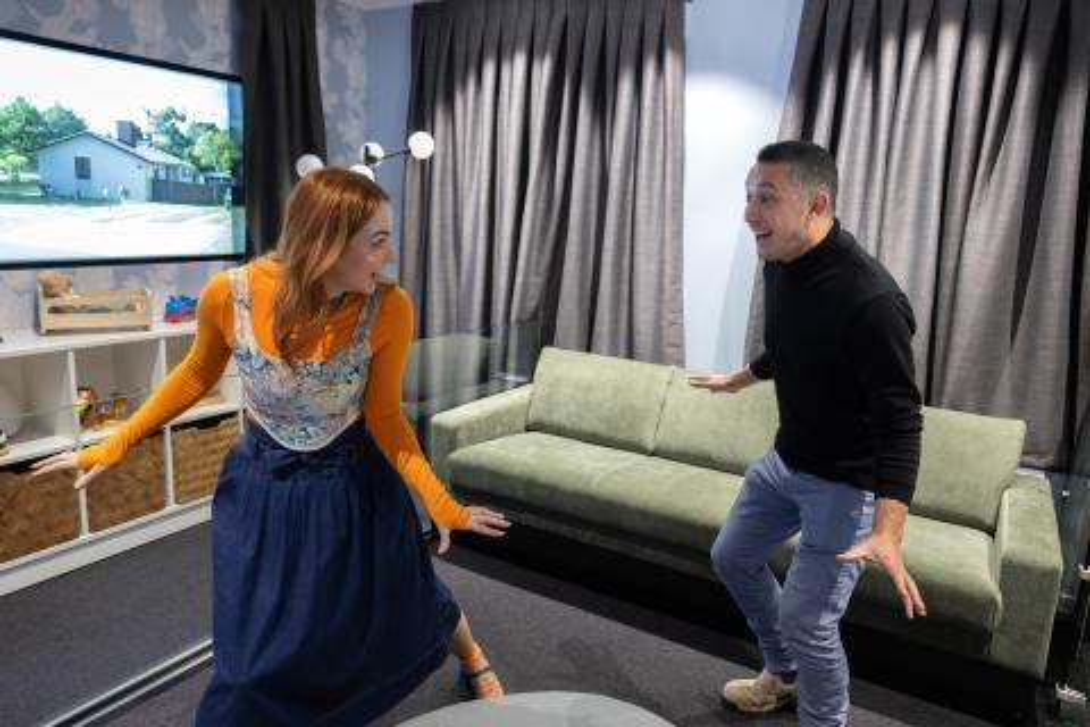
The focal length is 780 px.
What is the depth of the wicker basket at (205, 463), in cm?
327.0
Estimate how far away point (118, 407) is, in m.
3.07
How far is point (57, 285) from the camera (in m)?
2.94
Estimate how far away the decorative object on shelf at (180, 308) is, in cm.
333.6
